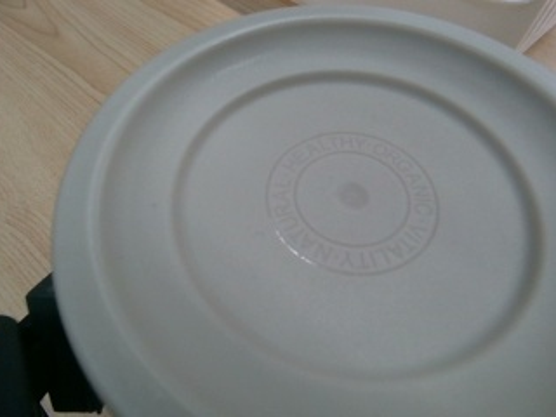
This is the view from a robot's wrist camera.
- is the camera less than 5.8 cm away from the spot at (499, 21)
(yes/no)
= No
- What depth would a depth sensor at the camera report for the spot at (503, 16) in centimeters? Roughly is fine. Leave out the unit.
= 14
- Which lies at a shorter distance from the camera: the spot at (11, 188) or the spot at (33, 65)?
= spot at (11, 188)
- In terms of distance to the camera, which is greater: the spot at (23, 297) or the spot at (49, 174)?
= spot at (49, 174)
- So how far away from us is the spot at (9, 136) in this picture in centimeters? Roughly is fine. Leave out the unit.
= 17
